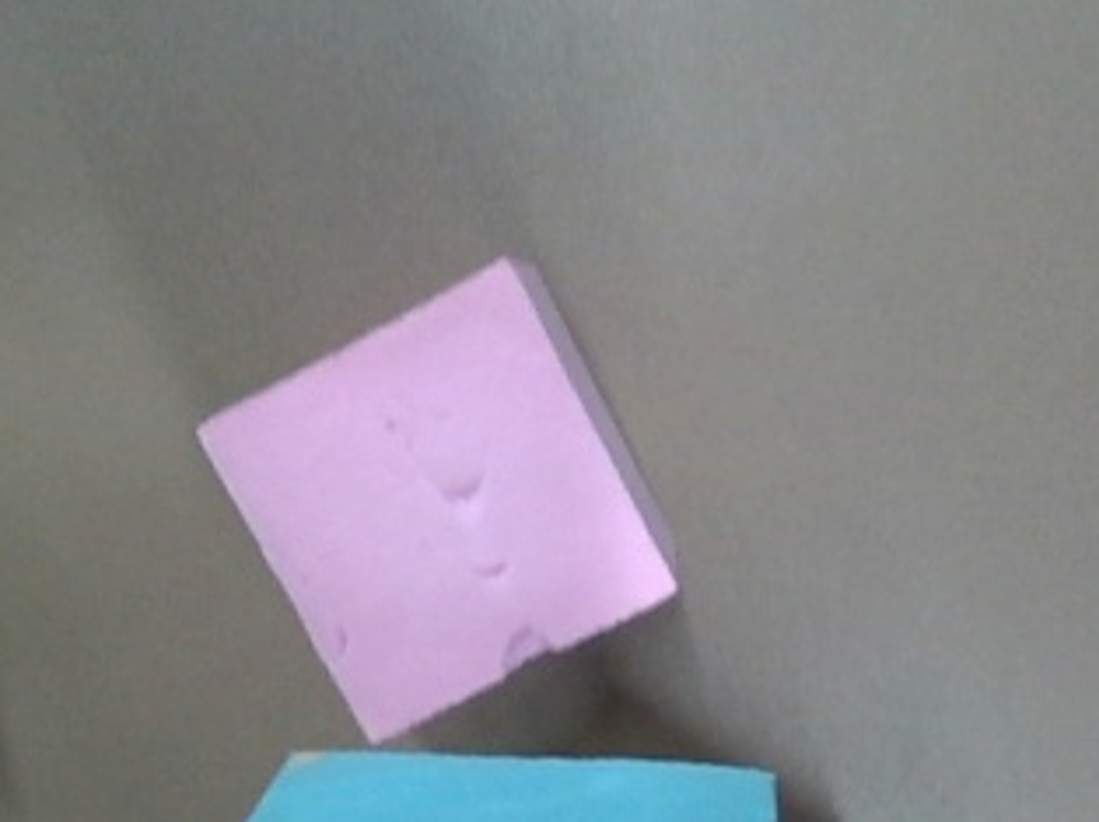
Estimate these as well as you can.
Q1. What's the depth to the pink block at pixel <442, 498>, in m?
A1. 0.226

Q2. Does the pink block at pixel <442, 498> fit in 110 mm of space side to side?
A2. Yes

